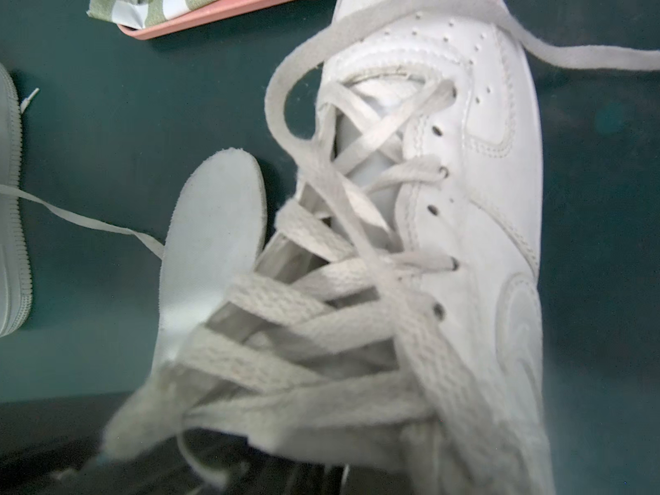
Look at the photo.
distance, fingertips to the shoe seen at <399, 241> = 6 centimetres
